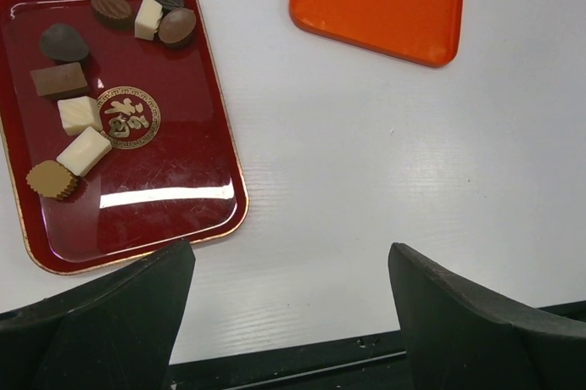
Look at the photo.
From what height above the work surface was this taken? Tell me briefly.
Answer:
The camera is at 33.0 cm.
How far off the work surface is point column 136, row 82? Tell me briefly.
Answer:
It's 0.0 cm up.
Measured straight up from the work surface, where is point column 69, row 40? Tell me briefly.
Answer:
Its height is 2.0 cm.
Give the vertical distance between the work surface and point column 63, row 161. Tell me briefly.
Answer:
Its height is 1.9 cm.
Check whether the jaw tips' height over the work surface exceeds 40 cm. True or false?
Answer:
False
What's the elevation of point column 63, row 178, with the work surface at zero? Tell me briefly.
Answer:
Its height is 2.1 cm.
